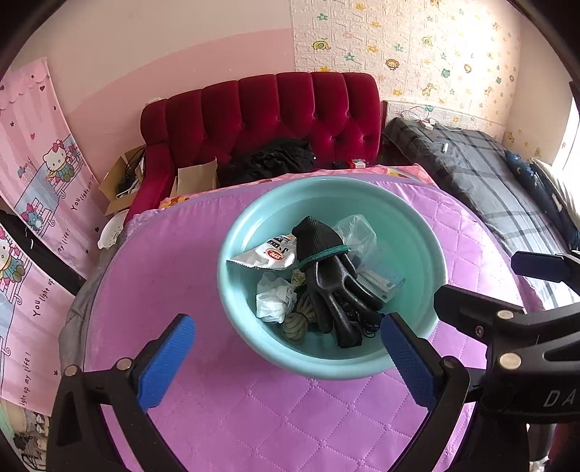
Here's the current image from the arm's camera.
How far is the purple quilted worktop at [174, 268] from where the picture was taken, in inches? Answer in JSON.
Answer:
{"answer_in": 13.8}
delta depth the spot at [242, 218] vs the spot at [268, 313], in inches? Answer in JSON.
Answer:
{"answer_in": 1.5}
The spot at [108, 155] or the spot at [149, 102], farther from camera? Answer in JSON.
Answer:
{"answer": "spot at [108, 155]"}
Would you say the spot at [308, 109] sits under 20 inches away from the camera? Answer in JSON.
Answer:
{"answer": false}
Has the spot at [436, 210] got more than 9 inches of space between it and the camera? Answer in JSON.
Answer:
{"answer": true}
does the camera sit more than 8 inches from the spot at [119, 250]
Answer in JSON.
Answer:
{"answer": true}
